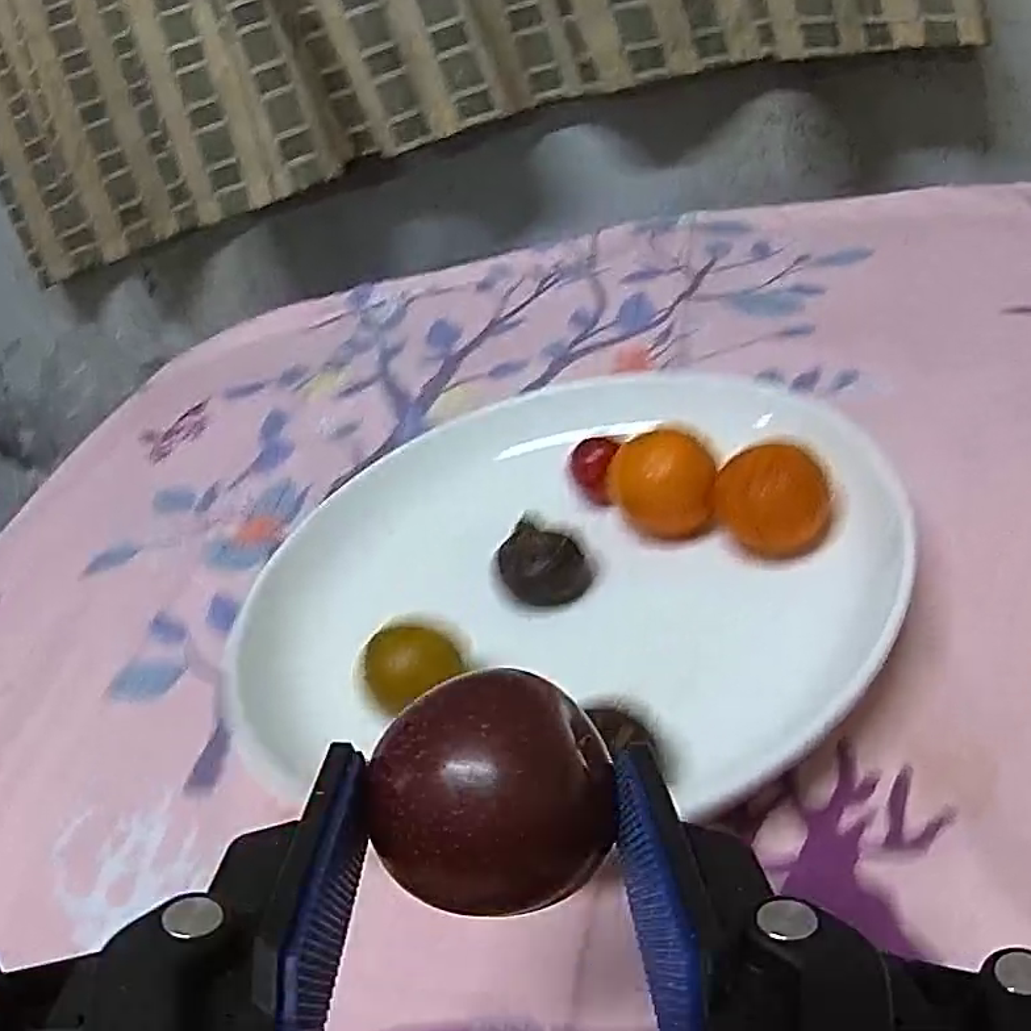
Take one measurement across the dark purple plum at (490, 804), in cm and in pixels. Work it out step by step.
Actual size ≈ 3.6 cm
Edges: (473, 673), (506, 916)
Apparent size = sqrt((506 - 473)^2 + (916 - 673)^2) = 245 px
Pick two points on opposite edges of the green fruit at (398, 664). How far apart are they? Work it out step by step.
Actual size ≈ 3.3 cm
Edges: (365, 686), (449, 633)
Apparent size = sqrt((449 - 365)^2 + (686 - 633)^2) = 99 px
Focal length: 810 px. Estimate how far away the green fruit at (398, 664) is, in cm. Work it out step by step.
Distance = focal length * actual size / apparent size = 810 * 3.3 / 99 = 27.0 cm
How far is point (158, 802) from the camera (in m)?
0.295
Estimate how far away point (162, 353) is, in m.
1.297
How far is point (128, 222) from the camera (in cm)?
104.4
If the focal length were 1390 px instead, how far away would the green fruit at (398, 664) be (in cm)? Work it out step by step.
Distance = focal length * actual size / apparent size = 1390 * 3.3 / 99 = 46.3 cm
